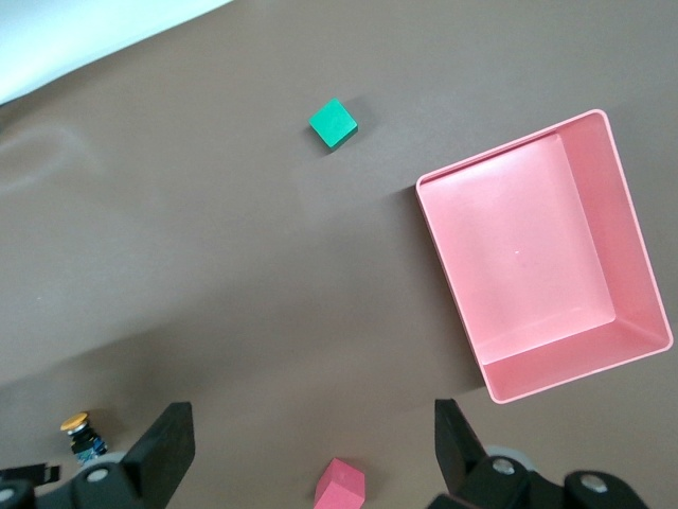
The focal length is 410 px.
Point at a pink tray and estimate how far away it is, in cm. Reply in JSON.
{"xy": [533, 223], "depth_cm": 60.4}
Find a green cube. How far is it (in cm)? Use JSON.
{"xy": [333, 122], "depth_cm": 55.3}
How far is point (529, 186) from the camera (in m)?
0.596
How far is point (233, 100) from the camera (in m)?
0.602
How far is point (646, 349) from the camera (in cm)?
53.6
